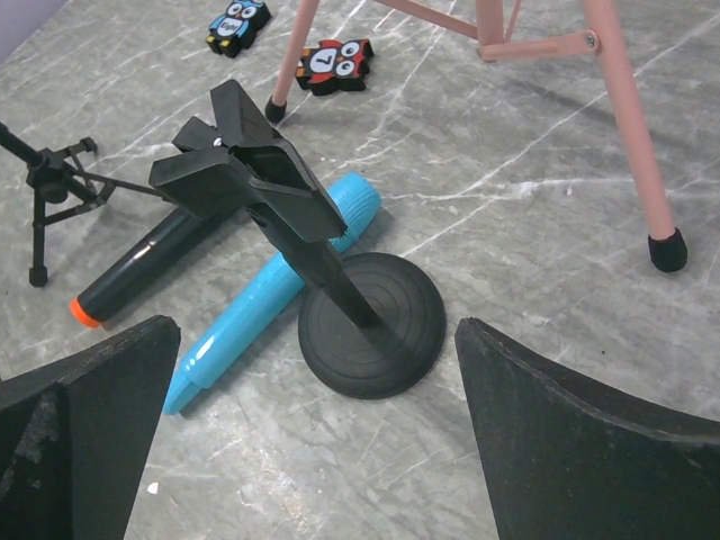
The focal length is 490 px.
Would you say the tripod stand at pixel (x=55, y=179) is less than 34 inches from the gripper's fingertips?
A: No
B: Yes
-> B: Yes
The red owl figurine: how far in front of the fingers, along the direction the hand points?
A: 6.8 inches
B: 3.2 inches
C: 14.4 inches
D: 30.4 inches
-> C: 14.4 inches
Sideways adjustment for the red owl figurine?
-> right 0.3 inches
